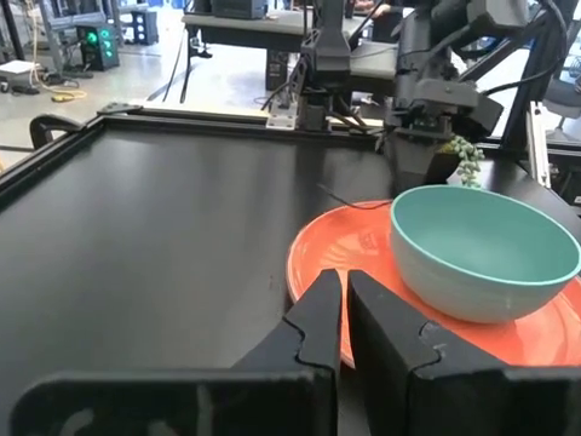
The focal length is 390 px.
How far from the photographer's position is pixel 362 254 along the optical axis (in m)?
0.383

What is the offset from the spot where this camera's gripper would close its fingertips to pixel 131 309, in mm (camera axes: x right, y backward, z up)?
(-144, -215, -54)

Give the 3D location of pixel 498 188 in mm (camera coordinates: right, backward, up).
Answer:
(305, -560, 43)

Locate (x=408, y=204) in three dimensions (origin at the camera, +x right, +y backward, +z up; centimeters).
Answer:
(11.1, -36.1, 1.3)

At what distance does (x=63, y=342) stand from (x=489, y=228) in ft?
1.227

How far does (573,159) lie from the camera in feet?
2.184

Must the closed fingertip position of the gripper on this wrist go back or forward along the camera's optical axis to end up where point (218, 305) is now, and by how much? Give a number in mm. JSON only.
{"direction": "forward", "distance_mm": 224}

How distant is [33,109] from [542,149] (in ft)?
12.181

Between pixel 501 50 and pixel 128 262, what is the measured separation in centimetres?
61.5

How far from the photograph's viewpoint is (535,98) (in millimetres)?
622

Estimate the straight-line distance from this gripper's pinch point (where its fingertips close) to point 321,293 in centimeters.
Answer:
2.2

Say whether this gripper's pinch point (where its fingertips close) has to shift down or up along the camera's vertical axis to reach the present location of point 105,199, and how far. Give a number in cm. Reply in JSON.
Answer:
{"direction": "up", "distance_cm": 4.2}

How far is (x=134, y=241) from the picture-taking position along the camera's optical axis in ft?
1.335

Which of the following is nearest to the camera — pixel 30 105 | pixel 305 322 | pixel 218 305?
pixel 305 322

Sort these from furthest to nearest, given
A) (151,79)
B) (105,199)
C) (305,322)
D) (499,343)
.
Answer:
(151,79)
(105,199)
(499,343)
(305,322)

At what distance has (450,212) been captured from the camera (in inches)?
14.92

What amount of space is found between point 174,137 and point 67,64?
14.237 feet

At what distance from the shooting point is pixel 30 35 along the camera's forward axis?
398.4 centimetres

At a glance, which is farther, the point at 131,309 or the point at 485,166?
the point at 485,166

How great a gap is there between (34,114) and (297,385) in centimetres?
382.6

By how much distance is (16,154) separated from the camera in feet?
8.276

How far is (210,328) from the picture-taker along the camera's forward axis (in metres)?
0.310

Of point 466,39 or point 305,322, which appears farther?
point 466,39

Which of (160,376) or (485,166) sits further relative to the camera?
(485,166)

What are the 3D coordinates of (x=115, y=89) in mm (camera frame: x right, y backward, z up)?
(-1622, -3721, 1198)

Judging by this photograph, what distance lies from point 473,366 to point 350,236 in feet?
1.154

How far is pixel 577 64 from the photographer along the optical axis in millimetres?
2769
